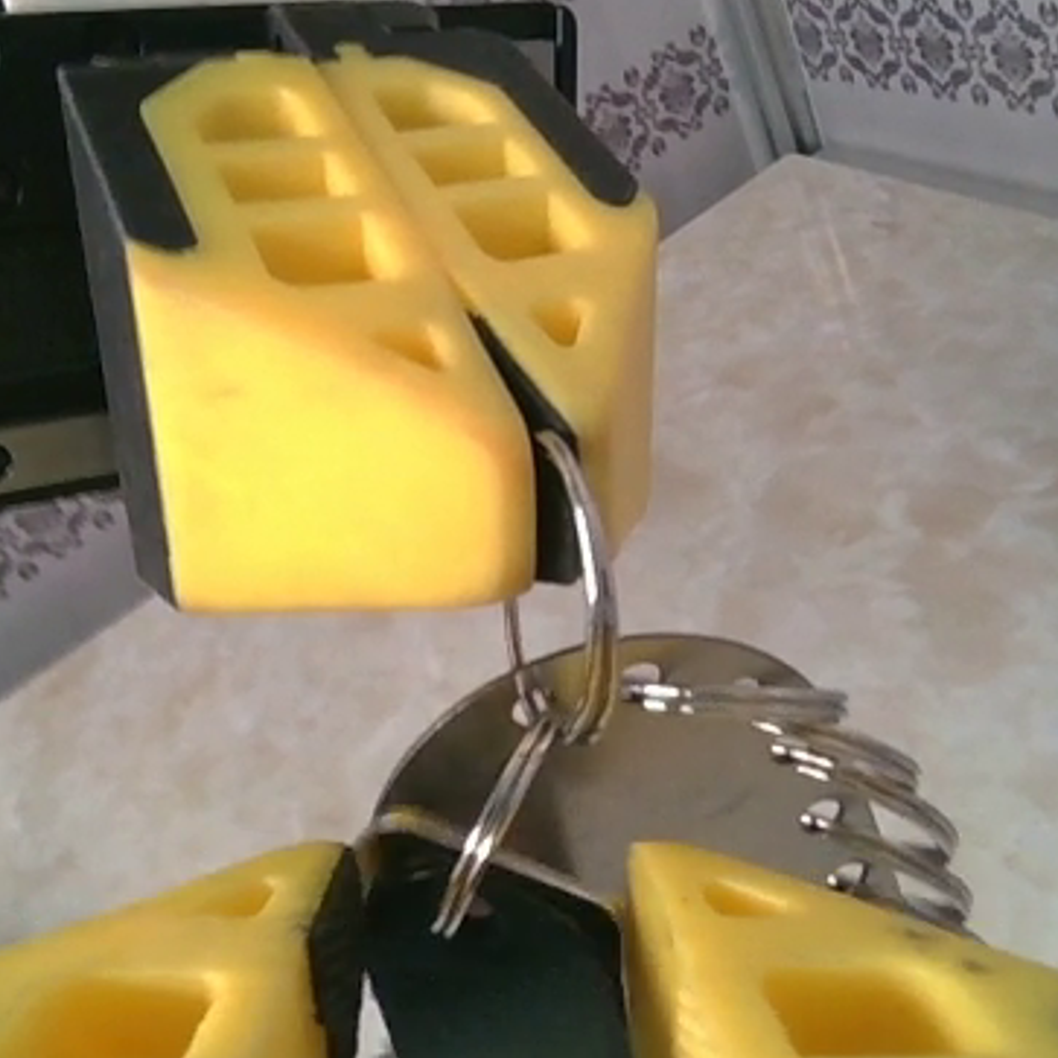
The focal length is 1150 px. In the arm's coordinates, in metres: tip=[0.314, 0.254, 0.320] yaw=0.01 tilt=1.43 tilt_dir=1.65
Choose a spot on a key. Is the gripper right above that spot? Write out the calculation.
Key: pixel (485, 1039)
Going straight down, the gripper lands at: (509, 923)
Error right in the image ≈ -0.008 m
Error up in the image ≈ -0.003 m
Image right, in the arm's axes = (cos(yaw), sin(yaw)) = (cos(0.01), sin(0.01)) = (1.000, 0.010)
Image up, in the arm's axes = (-sin(yaw), cos(yaw)) = (-0.010, 1.000)
Move = error right × image right + error up × image up = -0.008 × (1.000, 0.010) + (-0.003) × (-0.010, 1.000) = (-0.008, -0.003) m
Goal = tip + move = (0.314, 0.254) + (-0.008, -0.003) = (0.306, 0.251) m
Length of the move = √((-0.008)² + (-0.003)²) = 0.009 m
Lined up (within 0.02 m)? 0.009 < 0.02, so yes
